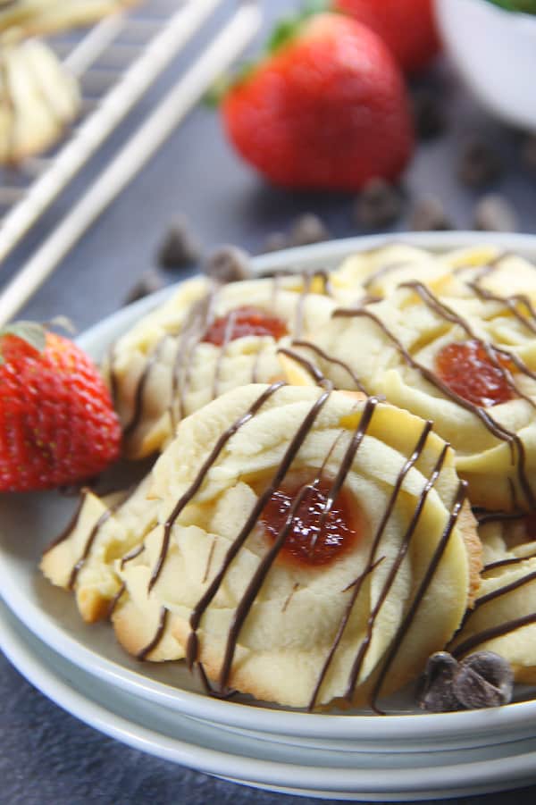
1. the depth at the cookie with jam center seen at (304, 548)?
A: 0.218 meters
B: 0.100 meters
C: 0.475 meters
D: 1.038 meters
A
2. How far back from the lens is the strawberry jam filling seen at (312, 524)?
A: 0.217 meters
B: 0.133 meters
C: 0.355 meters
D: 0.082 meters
A
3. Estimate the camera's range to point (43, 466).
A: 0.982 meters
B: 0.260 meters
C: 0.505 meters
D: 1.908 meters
B
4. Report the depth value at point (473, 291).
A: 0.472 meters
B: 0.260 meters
B
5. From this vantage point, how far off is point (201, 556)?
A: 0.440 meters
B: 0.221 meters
B
